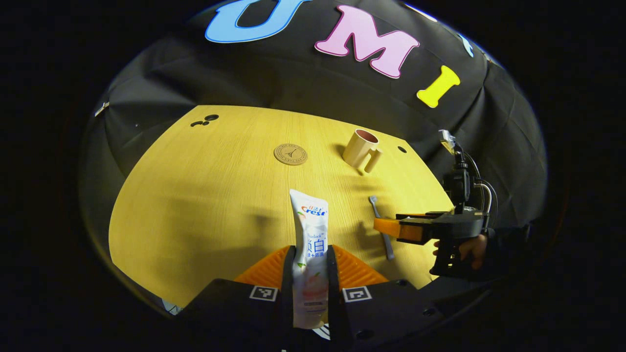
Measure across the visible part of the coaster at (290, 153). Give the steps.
Real size ≈ 8.9 cm
Edges: (274, 154), (307, 154)
Apparent size = 307 − 274 = 33 px
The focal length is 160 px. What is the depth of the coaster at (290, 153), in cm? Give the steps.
Distance = focal length × real size ÷ apparent size = 160 × 8.9 ÷ 33 = 43.2 cm
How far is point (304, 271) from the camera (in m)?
0.10
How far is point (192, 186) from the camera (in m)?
0.26
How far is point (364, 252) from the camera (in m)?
0.27
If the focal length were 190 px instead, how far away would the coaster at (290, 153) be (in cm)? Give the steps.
Distance = focal length × real size ÷ apparent size = 190 × 8.9 ÷ 33 = 51.2 cm
